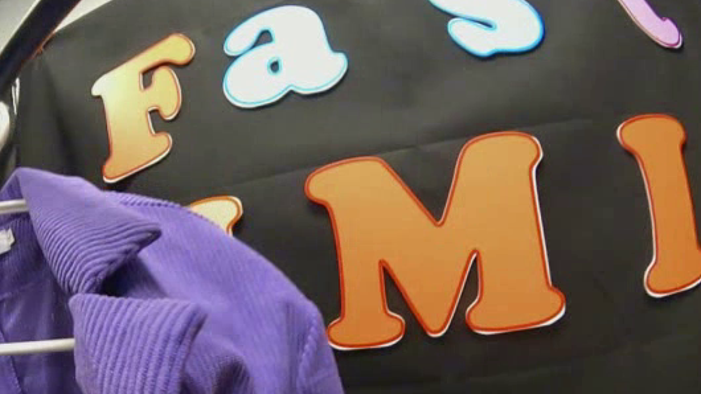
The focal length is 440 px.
Query: how far away is the jacket seen at <169, 358> from the camera in this shot
Measure in centimetres. Round it.
Result: 10 centimetres.
Query: Looking at this photo, what's the depth of the spot at pixel <480, 246>, in centimetres? Round it.
Result: 61 centimetres.
Query: Which is farther away in this picture, the spot at pixel <479, 247> or the spot at pixel <8, 254>?
Result: The spot at pixel <479, 247>.
Query: For this image, is the camera closer to the spot at pixel <21, 136> or not, when compared with the spot at pixel <28, 0>? Answer yes or no.
Result: Yes.
Query: How far is the spot at pixel <117, 73> from me, looking through this camera, in centimetres? Round it.
Result: 83 centimetres.
Query: If I'm looking through this camera, how far away is the spot at pixel <371, 103>, in centimetres? Round it.
Result: 69 centimetres.
